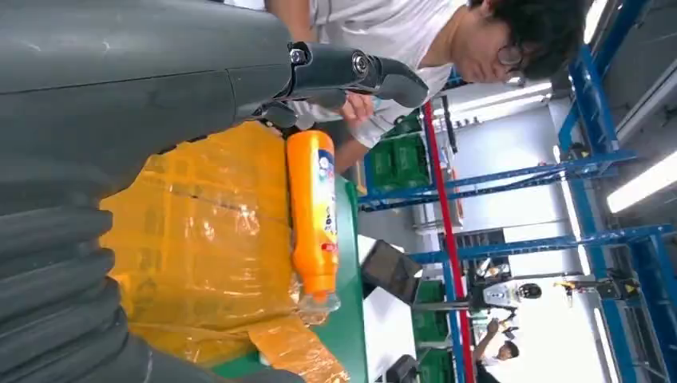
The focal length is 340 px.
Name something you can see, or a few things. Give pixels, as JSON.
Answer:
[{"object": "crinkled yellow sheet", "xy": [207, 240]}]

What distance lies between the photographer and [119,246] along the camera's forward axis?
289 mm

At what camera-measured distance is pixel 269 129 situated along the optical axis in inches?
22.10

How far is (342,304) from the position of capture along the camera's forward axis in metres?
0.728
